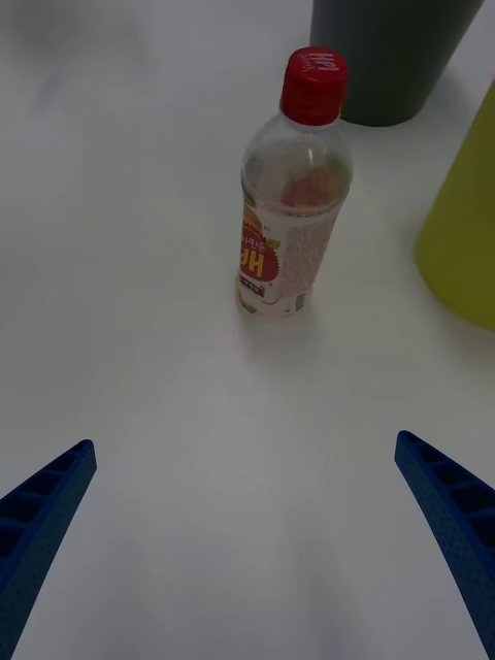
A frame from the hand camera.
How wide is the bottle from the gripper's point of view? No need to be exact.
~6 cm

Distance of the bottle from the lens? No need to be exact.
~25 cm

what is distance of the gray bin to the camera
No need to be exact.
~41 cm

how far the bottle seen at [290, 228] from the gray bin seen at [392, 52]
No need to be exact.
~31 cm

